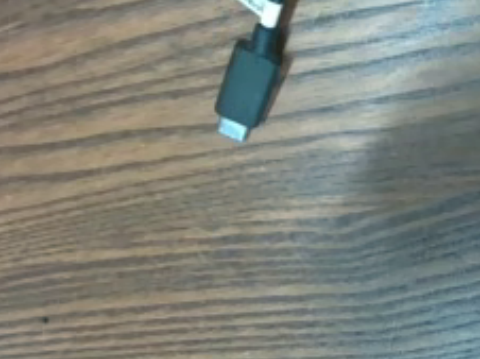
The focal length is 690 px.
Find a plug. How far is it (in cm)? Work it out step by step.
Position in the image: (255, 60)
Edge pixels: (225, 74), (275, 91)
Span in pixels = sqrt((275 - 225)^2 + (91 - 74)^2) = 53 px
Actual span ≈ 1.3 cm
Distance = focal length * actual span / span in pixels = 690 * 1.3 / 53 = 16.9 cm
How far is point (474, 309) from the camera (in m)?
0.186
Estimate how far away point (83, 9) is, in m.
0.190
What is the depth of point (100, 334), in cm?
22.3
